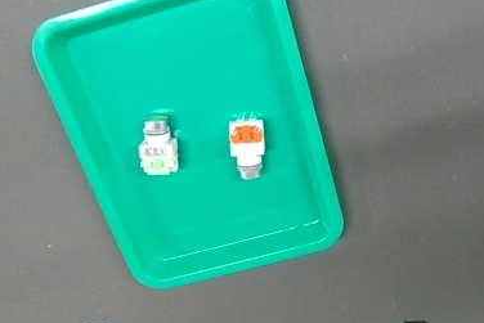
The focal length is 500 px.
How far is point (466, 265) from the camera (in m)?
0.641
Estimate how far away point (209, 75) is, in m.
0.547
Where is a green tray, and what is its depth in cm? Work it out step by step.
Pixel: (200, 49)
Endpoints: (82, 165), (310, 96)
Size in pixels = √((310 - 82)² + (165 - 96)²) = 238 px
Actual size ≈ 26.3 cm
Distance from the camera = focal length × actual size / size in pixels = 500 × 26.3 / 238 = 55.3 cm
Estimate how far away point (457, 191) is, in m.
0.603
